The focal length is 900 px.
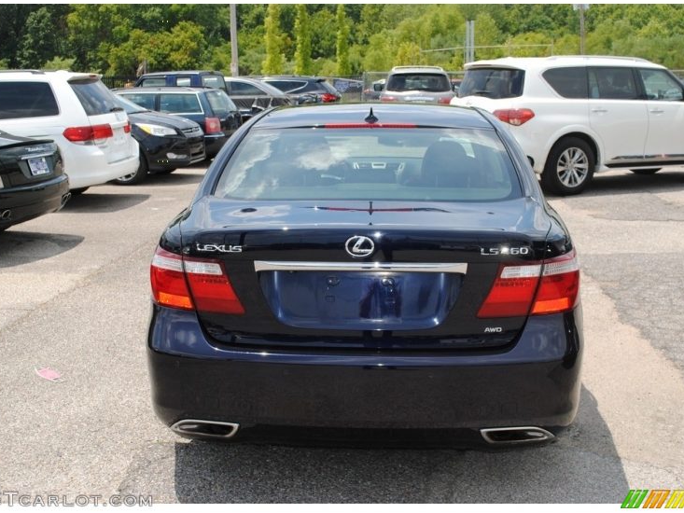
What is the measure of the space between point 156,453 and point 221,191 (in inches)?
49.1

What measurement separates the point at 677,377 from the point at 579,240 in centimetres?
439

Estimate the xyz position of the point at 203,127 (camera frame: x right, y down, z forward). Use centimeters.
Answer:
(-255, -239, 1661)

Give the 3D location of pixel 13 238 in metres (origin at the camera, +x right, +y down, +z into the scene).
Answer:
(-3.56, -0.20, 9.74)

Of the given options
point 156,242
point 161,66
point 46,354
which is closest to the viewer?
point 46,354

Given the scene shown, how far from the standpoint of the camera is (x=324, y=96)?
29938 mm

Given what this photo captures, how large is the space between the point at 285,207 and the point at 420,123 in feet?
3.76

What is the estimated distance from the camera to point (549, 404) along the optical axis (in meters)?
3.40

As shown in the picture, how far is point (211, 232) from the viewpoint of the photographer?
11.4 feet

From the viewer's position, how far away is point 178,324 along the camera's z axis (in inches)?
137

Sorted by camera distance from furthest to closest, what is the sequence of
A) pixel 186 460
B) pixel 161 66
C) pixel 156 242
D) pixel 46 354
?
pixel 161 66, pixel 156 242, pixel 46 354, pixel 186 460

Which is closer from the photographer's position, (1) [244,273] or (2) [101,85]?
(1) [244,273]

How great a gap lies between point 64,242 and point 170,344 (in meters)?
6.47

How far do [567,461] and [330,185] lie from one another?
1.65 m

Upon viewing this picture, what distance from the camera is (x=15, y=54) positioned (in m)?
67.1

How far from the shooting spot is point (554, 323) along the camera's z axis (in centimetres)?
344

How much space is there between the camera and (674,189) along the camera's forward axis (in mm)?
13383

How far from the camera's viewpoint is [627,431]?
14.5ft

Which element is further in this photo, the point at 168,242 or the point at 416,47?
the point at 416,47

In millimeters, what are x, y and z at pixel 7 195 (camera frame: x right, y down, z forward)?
(-3220, -589, 8671)

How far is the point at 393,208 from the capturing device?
3.59 m

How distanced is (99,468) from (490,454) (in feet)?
5.82

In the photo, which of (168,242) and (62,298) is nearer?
(168,242)
